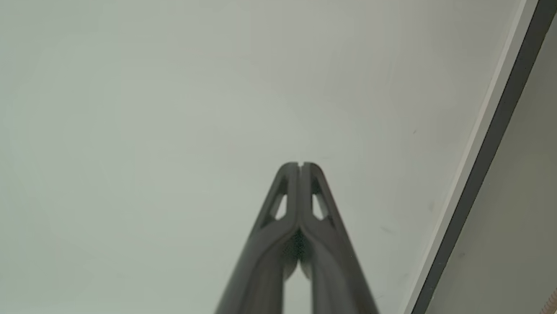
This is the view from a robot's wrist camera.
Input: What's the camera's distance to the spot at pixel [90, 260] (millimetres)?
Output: 930
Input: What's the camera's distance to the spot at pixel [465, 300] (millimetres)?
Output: 833
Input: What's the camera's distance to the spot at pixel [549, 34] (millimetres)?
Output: 600
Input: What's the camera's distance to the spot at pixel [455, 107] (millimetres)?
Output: 684
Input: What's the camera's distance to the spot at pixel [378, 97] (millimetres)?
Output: 674
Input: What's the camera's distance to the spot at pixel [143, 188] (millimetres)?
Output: 801
